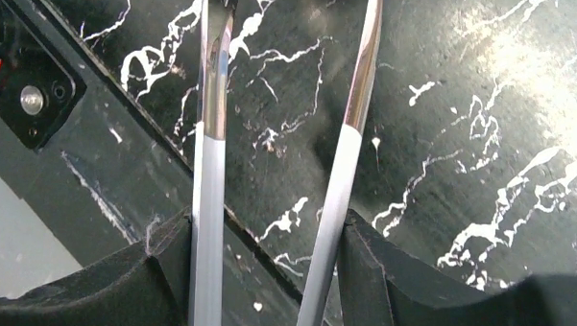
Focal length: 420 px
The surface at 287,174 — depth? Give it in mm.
249
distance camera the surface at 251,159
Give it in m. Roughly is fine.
0.25
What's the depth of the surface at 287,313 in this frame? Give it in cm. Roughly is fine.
27
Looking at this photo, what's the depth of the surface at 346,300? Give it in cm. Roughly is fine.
13
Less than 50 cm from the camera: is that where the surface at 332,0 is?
yes
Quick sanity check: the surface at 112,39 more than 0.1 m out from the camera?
yes
